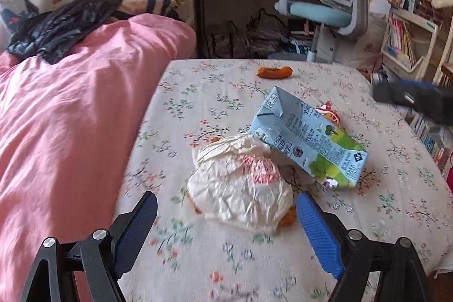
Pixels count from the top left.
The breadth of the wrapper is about 8.4 cm.
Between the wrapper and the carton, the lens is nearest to the wrapper.
